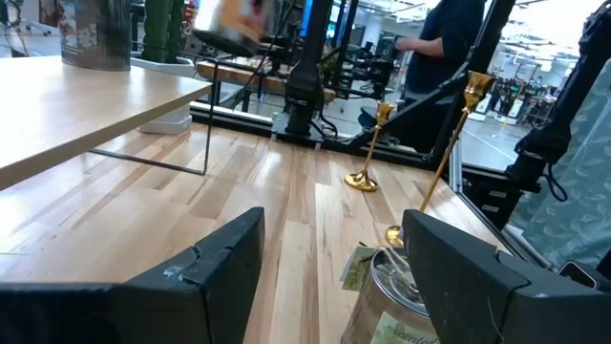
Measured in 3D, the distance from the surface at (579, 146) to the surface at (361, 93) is 2.007 m.
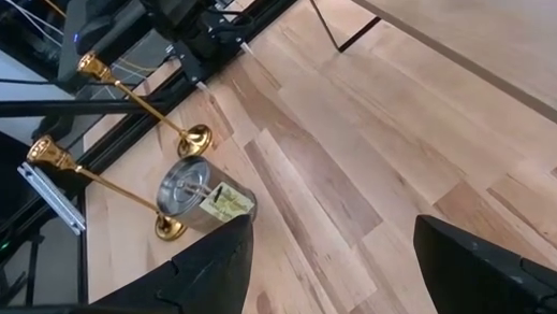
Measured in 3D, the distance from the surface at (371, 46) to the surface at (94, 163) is 0.566 m.
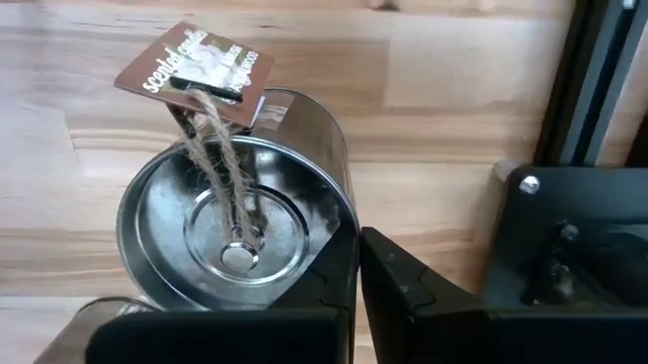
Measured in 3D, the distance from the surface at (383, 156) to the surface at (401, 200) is 0.031 m.
